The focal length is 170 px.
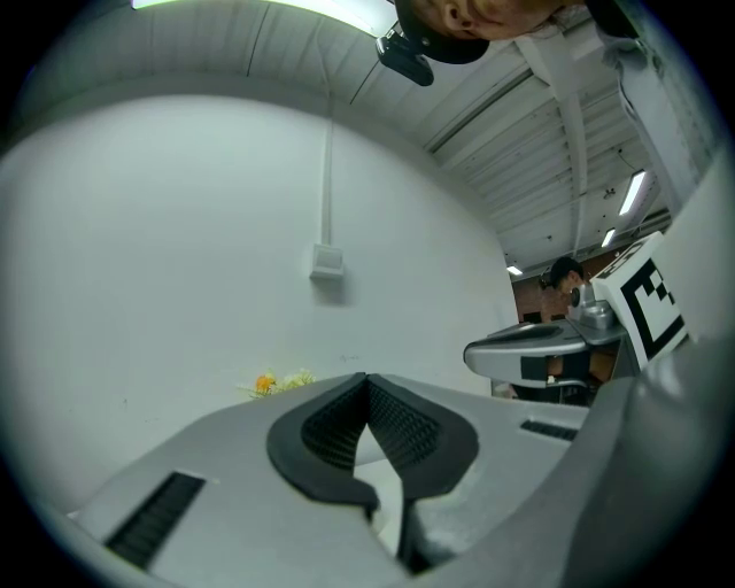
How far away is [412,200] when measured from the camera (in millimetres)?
816

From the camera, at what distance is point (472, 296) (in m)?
0.901

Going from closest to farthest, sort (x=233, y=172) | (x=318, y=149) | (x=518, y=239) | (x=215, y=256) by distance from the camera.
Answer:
1. (x=215, y=256)
2. (x=233, y=172)
3. (x=318, y=149)
4. (x=518, y=239)

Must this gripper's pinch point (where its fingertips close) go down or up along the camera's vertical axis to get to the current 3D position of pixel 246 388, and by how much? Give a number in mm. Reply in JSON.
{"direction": "down", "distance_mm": 158}

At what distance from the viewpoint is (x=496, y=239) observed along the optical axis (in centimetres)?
151.8

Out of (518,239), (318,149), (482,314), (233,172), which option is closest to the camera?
(233,172)

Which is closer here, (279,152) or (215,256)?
(215,256)

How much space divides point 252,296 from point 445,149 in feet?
5.455

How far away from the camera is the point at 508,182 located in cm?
130.3

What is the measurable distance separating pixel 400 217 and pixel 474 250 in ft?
2.289

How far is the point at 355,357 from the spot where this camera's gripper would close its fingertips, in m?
0.380

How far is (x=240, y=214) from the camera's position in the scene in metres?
0.386

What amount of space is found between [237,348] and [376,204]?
0.672 m

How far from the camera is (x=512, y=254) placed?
8.709 feet

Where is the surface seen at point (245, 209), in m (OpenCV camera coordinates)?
(-0.342, -0.232, 0.395)

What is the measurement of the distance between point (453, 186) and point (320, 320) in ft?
4.855

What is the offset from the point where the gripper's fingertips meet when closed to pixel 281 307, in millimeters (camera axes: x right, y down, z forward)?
(-220, -19, 288)

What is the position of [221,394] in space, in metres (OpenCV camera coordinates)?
(-0.320, 0.221, 0.276)

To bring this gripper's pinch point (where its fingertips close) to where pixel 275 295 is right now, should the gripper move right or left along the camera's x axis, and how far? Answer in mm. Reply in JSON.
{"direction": "left", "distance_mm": 237}

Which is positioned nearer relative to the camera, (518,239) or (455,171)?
(455,171)

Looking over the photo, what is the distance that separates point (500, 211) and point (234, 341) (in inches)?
103.74

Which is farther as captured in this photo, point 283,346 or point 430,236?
point 430,236

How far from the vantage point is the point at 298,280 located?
43.5 cm

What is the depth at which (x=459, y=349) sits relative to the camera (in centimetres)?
72.8

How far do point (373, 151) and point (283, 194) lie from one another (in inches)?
24.35

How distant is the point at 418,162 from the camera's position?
1009mm

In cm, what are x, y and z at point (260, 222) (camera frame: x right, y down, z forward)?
(-29.8, -19.5, 41.2)
